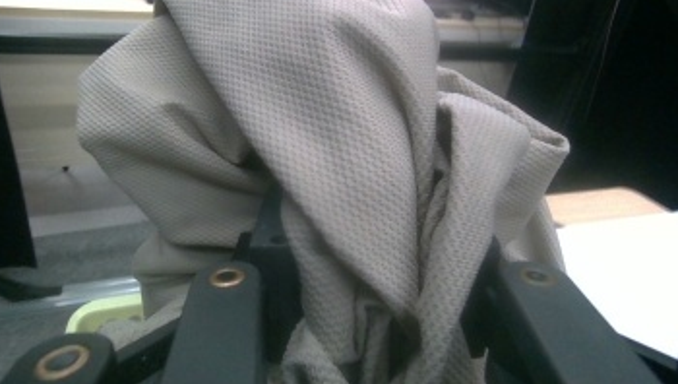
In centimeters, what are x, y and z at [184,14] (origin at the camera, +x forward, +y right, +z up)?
(8.8, -3.3, 3.8)

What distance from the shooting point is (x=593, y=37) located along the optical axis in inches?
55.77

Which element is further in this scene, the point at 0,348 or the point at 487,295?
the point at 0,348

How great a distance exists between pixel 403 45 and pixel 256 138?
0.036 meters

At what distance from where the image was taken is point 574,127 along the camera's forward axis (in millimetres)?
1554

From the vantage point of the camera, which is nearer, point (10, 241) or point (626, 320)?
point (626, 320)

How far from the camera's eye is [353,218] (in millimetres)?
81

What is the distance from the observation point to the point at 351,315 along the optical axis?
0.082 metres

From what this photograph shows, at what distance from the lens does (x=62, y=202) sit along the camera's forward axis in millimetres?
1549

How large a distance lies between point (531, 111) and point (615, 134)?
0.291 meters

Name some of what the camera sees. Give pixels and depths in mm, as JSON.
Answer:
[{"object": "beige woven cloth", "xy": [314, 146], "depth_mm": 83}]

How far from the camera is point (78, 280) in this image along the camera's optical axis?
124.6 centimetres

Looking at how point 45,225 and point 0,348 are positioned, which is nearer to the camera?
point 0,348

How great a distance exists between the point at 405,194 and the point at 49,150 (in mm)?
1523

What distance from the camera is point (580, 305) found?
0.069 m

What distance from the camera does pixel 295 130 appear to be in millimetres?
83

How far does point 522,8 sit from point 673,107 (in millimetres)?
637

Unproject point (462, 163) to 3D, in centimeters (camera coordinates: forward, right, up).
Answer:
(8.6, 2.5, 0.6)
